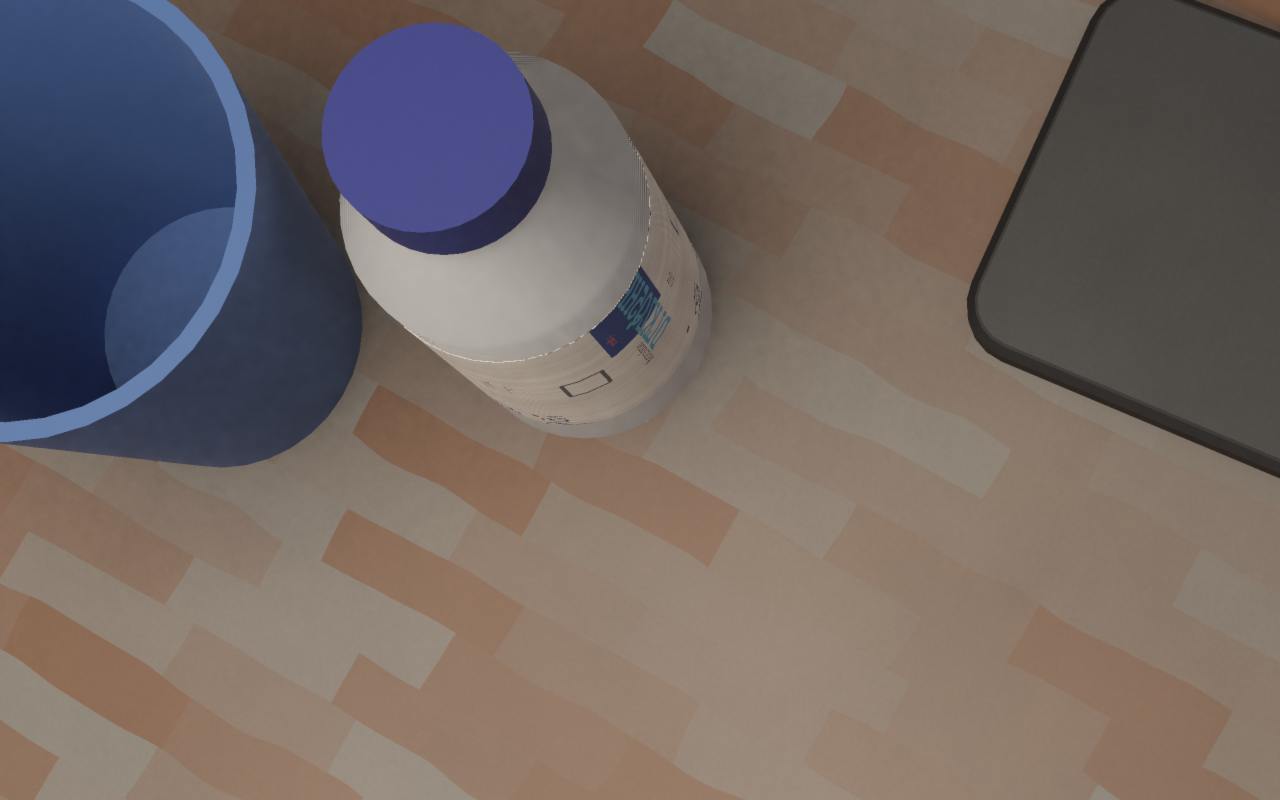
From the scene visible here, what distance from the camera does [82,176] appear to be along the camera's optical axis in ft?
1.44

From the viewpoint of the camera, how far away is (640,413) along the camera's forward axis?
17.37 inches

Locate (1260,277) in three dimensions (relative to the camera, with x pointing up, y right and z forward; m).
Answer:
(0.021, 0.109, 0.428)

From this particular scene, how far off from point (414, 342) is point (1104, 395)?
0.420 feet

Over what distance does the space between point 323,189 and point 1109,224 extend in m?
0.15

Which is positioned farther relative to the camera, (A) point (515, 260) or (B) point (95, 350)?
(B) point (95, 350)

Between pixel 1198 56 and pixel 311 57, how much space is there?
16.8 cm

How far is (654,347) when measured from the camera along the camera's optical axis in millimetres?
413

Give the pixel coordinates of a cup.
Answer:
(154, 247)

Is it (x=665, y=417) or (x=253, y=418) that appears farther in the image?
(x=665, y=417)

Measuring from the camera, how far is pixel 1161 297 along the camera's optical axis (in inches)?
16.92

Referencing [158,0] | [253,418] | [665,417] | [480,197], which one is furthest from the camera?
[665,417]

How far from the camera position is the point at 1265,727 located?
42.2 cm

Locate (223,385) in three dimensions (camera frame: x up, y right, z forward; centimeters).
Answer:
(0.2, -6.6, 38.9)

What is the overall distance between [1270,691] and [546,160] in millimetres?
168

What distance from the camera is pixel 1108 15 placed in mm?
440

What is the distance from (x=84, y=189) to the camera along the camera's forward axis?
0.44 metres

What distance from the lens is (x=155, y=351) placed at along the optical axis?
18.23 inches
